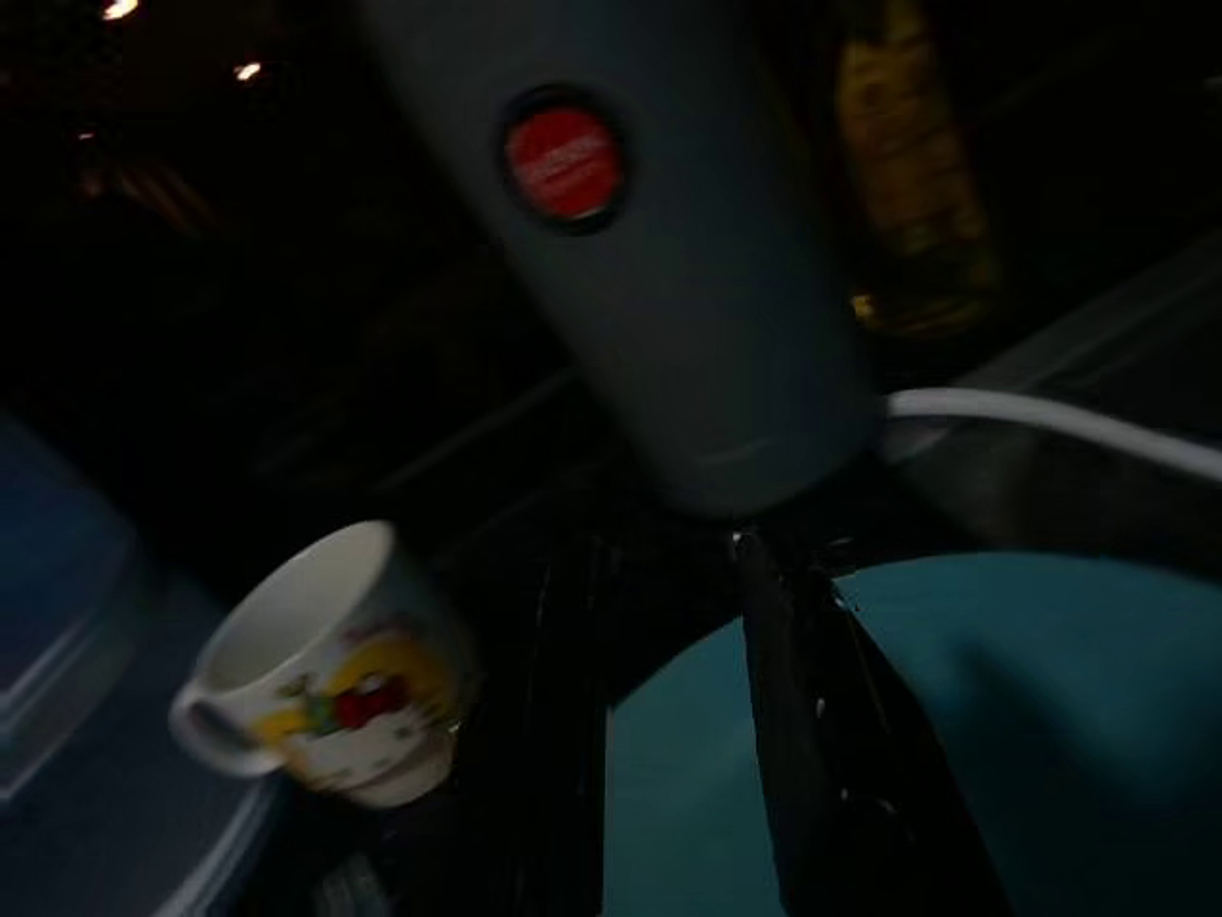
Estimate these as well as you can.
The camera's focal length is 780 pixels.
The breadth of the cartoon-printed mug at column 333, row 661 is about 0.114 meters.
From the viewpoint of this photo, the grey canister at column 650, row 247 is 0.262 meters away.
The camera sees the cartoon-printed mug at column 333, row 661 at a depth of 0.259 meters.
